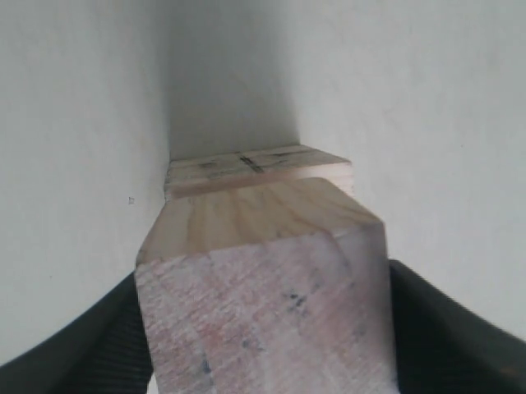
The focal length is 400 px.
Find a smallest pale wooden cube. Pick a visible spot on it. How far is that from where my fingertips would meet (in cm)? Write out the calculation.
Where the fingertips would meet: pixel (267, 294), depth ~ 12.0 cm
Smallest pale wooden cube: pixel (261, 278), depth ~ 9.4 cm
Ahead = object depth - fingertip depth = 9.4 - 12.0 = -2.6 cm
Right of the fingertips ~ -0.2 cm
Down from the fingertips ~ -1.1 cm
Total distance = sqrt(ahead**2 + right**2 + down**2) = sqrt((-2.6)**2 + (-0.2)**2 + (-1.1)**2) = 2.8 cm
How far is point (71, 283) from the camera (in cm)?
23.6
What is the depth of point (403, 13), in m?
0.240
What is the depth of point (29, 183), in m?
0.222
